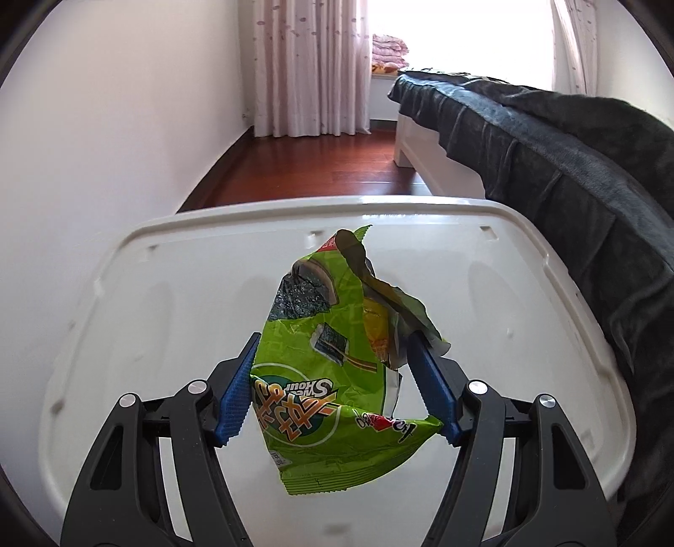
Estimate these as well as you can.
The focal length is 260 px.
the white bin lid at column 177, row 295 minus the green snack wrapper at column 333, row 361 depth:
13.8 centimetres.
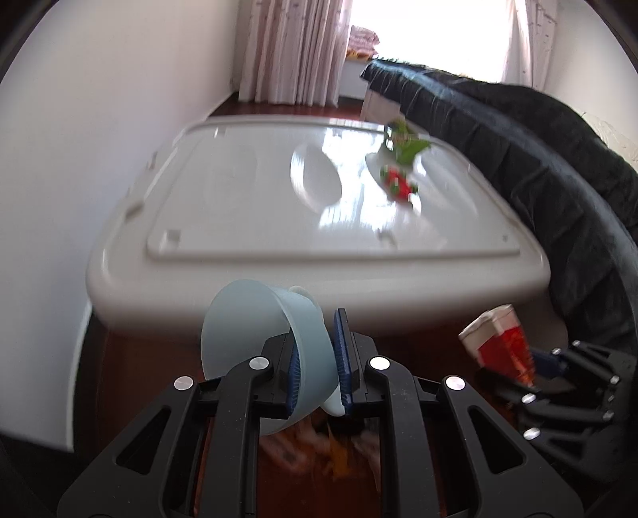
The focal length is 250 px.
point column 158, row 131 minus the white table at column 247, row 191 depth:
36.9 centimetres.
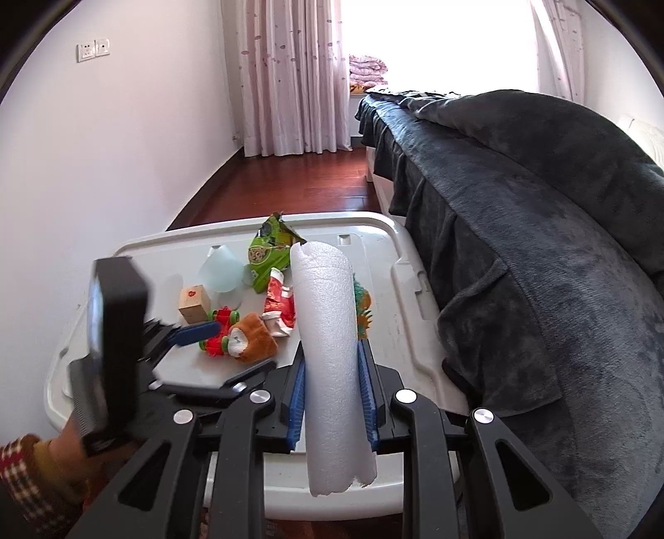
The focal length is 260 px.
point column 239, row 170 minus the dark blanket at column 540, row 249 depth:
144.4 centimetres.
